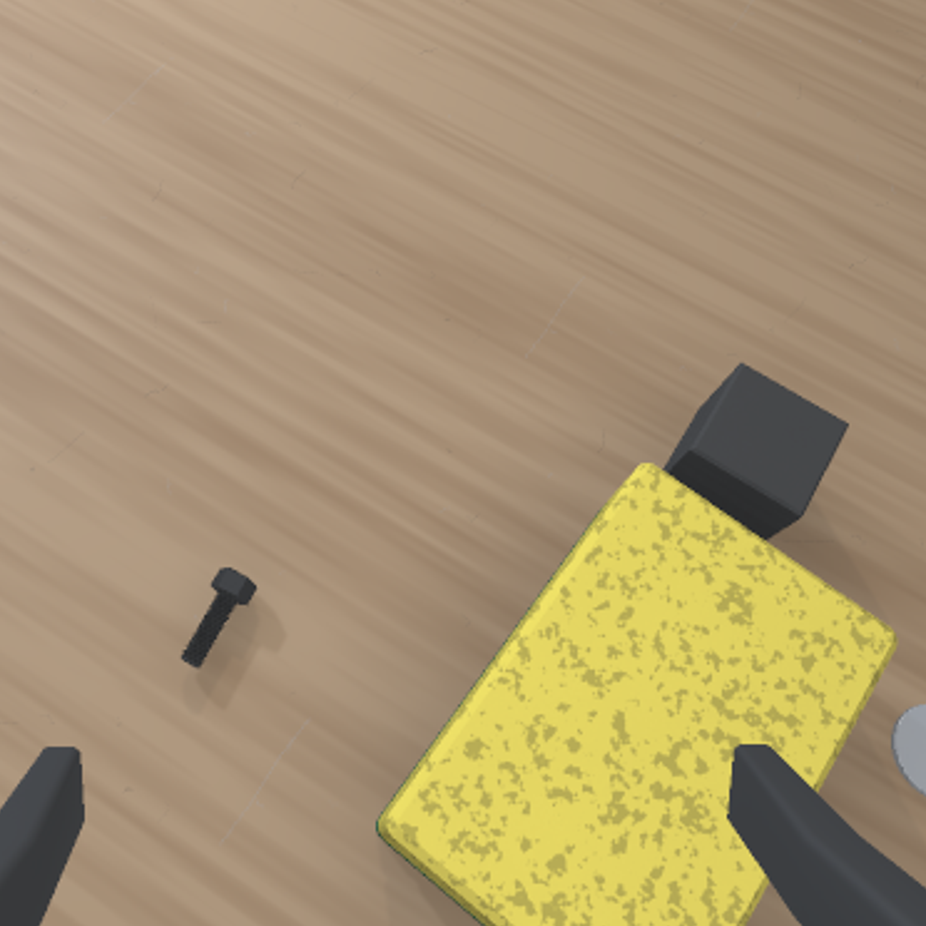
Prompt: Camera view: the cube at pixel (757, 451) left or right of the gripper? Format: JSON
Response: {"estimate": "right"}

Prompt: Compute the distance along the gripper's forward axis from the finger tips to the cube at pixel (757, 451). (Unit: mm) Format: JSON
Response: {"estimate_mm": 106}

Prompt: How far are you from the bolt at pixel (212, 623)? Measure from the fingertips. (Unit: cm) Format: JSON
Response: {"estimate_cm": 10.8}

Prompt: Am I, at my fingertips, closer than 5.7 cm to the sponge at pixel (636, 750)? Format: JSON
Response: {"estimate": false}

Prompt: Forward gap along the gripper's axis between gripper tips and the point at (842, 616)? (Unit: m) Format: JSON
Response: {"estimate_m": 0.079}

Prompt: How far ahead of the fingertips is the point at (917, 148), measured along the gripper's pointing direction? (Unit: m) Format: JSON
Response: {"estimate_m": 0.203}

